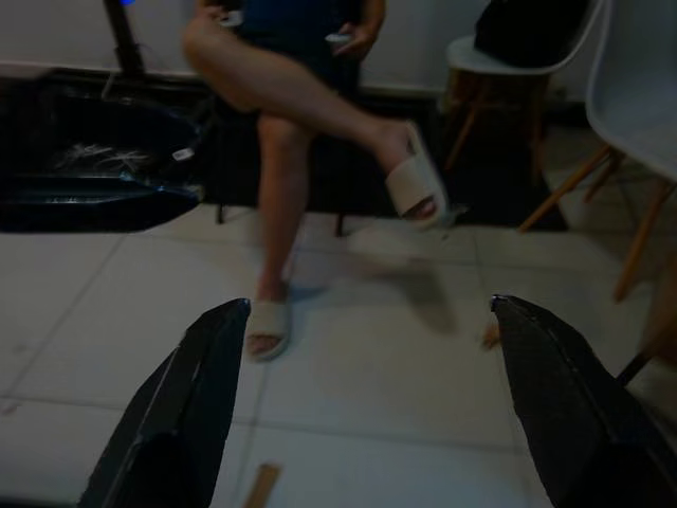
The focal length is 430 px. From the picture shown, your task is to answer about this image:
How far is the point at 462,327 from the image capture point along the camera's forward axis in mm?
1075

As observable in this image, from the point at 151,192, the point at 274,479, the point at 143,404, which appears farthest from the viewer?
the point at 274,479

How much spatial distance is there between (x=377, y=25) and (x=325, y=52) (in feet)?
0.649

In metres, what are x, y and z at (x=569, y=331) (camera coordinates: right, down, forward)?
(0.045, 0.016, 0.085)

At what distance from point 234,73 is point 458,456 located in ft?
2.858

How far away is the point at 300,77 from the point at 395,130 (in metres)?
0.215

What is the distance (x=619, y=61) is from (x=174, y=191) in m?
1.239

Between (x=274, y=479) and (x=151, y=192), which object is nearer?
(x=151, y=192)

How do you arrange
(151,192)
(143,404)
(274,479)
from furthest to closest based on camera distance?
(274,479), (151,192), (143,404)

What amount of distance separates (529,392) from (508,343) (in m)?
0.013

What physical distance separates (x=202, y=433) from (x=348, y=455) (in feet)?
2.805

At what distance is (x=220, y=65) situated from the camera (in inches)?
32.93

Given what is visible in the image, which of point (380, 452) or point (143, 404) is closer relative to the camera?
point (143, 404)

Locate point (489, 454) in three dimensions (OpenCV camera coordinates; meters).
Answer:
(0.295, 0.402, 0.852)

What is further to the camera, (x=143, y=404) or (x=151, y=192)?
(x=151, y=192)

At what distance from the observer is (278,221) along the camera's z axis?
0.956 metres

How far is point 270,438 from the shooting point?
34.17 inches

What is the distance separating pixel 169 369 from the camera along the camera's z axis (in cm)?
7.8

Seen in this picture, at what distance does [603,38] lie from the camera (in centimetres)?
98.5

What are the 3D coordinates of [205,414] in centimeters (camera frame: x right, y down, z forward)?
(-2.4, 3.0, 7.8)

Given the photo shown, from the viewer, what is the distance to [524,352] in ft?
0.303

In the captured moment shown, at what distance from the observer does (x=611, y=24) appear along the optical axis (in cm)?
98.3

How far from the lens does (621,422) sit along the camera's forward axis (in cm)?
6.7
